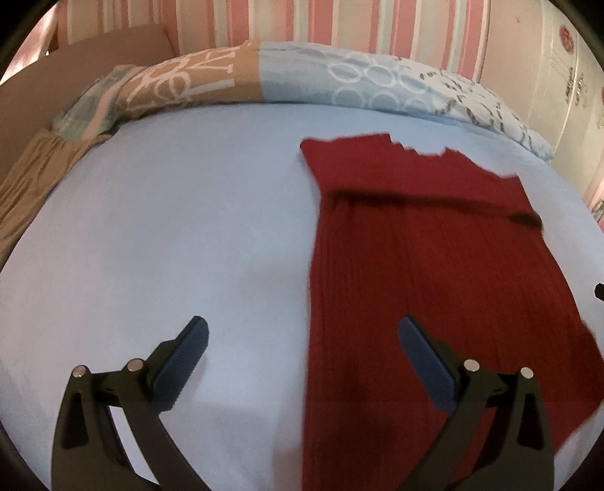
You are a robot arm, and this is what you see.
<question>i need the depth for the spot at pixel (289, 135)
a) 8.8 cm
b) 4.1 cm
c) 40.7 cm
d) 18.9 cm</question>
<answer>c) 40.7 cm</answer>
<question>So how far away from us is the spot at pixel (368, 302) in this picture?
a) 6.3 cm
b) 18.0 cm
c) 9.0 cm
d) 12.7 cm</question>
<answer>b) 18.0 cm</answer>
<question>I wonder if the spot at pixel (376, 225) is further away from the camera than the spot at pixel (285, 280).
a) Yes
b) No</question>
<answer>a) Yes</answer>
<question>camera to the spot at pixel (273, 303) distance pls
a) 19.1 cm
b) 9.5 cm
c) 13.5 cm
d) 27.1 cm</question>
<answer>a) 19.1 cm</answer>
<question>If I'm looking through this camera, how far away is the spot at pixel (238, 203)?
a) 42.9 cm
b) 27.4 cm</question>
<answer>b) 27.4 cm</answer>
